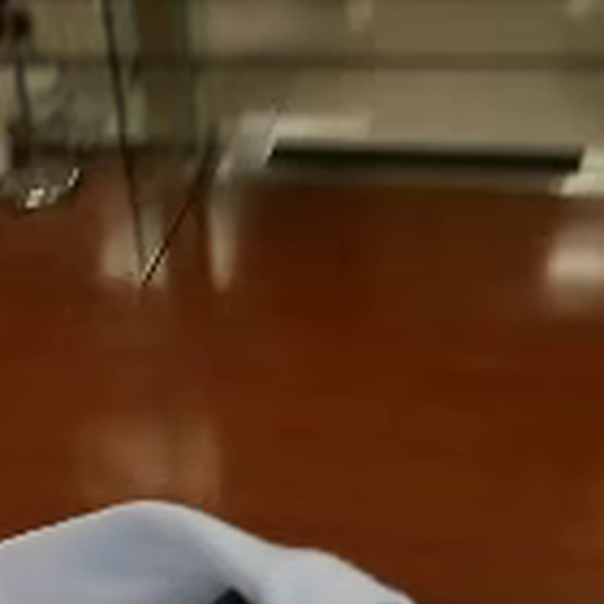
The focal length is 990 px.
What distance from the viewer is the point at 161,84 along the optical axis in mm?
2069

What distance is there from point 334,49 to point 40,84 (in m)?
0.64

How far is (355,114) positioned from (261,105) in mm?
195

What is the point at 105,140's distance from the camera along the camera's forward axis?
218.7 cm

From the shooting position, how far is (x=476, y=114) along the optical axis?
1.97m

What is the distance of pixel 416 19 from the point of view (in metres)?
1.91

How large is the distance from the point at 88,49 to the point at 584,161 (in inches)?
40.26

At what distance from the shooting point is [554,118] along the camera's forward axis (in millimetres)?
1949

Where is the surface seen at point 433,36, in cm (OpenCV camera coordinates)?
(24.6, -49.4, 191.5)

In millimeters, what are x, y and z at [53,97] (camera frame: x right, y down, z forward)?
(-529, -435, 2147)

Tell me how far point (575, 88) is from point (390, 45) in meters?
0.36

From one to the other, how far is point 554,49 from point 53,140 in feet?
3.49

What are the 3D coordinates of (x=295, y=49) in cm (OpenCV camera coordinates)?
(-1.3, -48.9, 198.0)

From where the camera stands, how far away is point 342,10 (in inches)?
75.72

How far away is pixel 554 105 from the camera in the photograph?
1936 millimetres

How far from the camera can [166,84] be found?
2.07m

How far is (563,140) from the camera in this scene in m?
1.97

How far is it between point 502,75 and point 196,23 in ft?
1.97
